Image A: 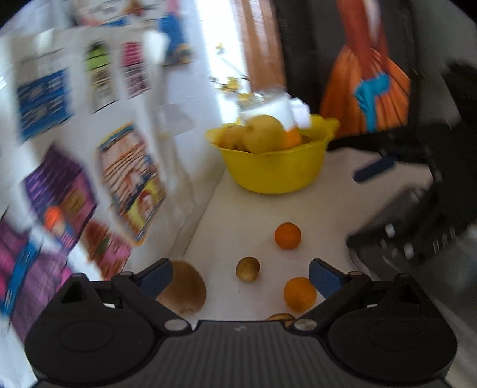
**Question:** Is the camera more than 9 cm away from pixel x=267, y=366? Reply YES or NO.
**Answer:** NO

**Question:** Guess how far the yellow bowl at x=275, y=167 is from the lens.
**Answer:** 29.8 cm

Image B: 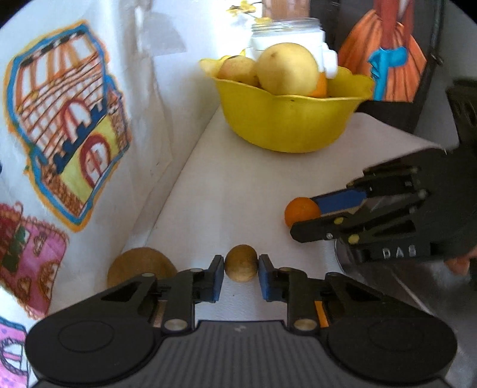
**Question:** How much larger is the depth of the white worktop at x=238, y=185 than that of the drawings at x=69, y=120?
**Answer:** 15.0 cm

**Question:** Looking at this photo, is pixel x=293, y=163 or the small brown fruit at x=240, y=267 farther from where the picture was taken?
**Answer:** pixel x=293, y=163

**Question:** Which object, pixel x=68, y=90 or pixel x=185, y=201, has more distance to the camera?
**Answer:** pixel x=185, y=201

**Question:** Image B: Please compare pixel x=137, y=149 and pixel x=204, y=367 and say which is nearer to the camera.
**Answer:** pixel x=204, y=367

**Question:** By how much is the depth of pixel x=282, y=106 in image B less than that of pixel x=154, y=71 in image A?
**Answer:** 2.9 cm

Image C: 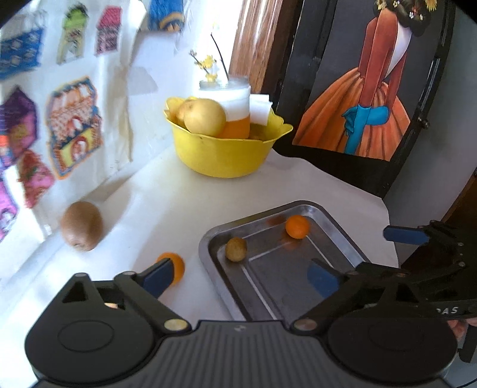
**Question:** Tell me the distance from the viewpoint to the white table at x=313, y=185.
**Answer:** 41.7 cm

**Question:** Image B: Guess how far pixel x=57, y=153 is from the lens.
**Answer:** 8.1 cm

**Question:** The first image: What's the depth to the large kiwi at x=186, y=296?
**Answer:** 20.0 cm

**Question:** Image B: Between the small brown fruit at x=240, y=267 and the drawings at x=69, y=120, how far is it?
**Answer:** 14.1 cm

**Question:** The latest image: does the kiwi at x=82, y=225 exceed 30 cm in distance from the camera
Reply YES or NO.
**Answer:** NO

